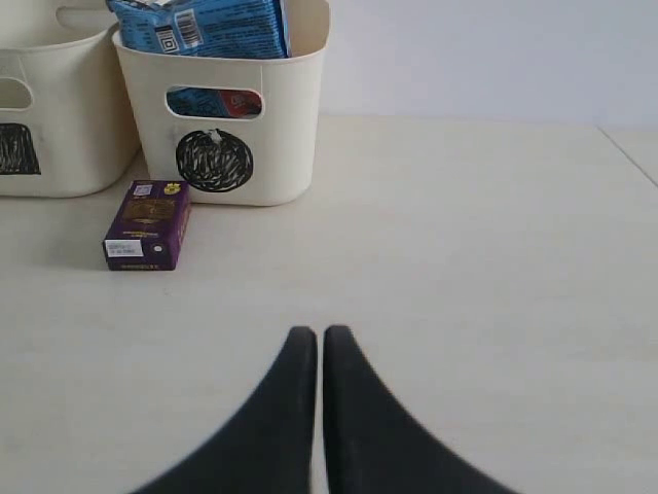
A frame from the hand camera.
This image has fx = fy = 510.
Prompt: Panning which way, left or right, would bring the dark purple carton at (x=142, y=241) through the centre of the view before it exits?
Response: left

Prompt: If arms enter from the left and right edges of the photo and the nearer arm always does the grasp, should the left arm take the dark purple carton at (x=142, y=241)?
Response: yes

